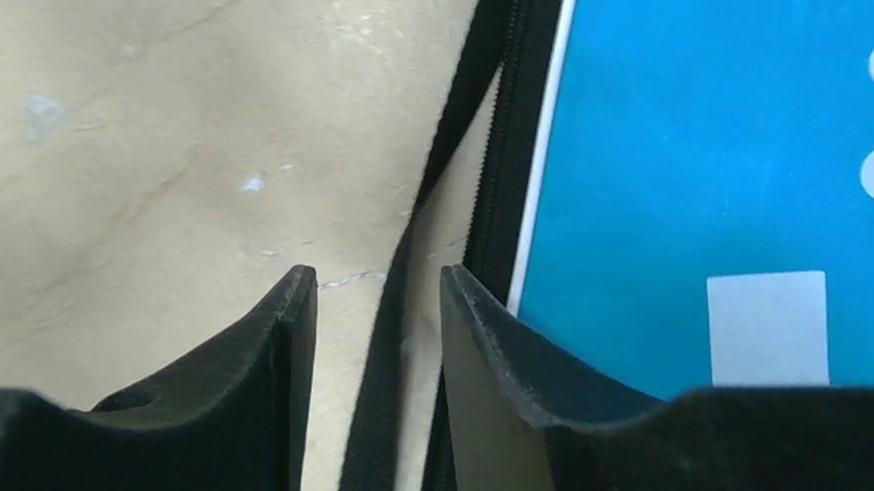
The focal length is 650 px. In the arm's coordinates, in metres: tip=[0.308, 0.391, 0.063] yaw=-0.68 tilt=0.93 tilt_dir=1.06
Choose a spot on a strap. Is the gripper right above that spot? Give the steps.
Strap: pixel (365, 488)
Spot straight below the gripper: (417, 261)
Offset right in the picture ≈ -0.018 m
Offset up in the picture ≈ -0.073 m
Picture right, in the arm's axes = (cos(yaw), sin(yaw)) = (cos(-0.68), sin(-0.68)) = (0.778, -0.629)
Picture up, in the arm's axes = (-sin(yaw), cos(yaw)) = (0.629, 0.778)
Move = offset right · picture right + offset up · picture up = -0.018 · (0.778, -0.629) + (-0.073) · (0.629, 0.778) = (-0.060, -0.045) m
New position = tip + move = (0.308, 0.391) + (-0.060, -0.045) = (0.248, 0.346) m
Length of the move = √((-0.060)² + (-0.045)²) = 0.075 m
Lined up (within 0.02 m)? 0.075 ≥ 0.02, so no
